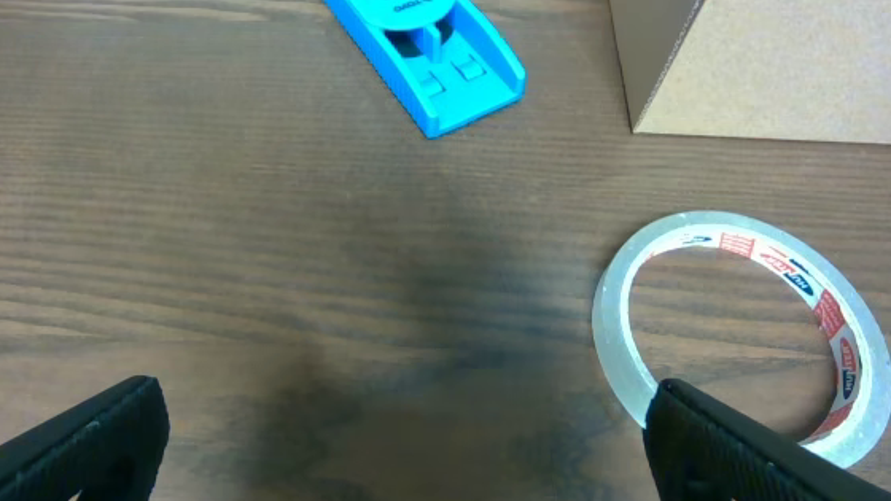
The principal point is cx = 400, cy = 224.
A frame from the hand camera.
Give the blue eraser's location relative to the fingertip point as (x, y, z) in centimetres; axes follow the camera with x forward, y left, z up.
=> (14.8, -1.8, 11.4)
Could you work out the 3D offset from the gripper's fingertips to the tape roll? Three numbers please, in centimetres, along the camera axes: x forward, y left, z up.
=> (6.0, -13.6, -3.1)
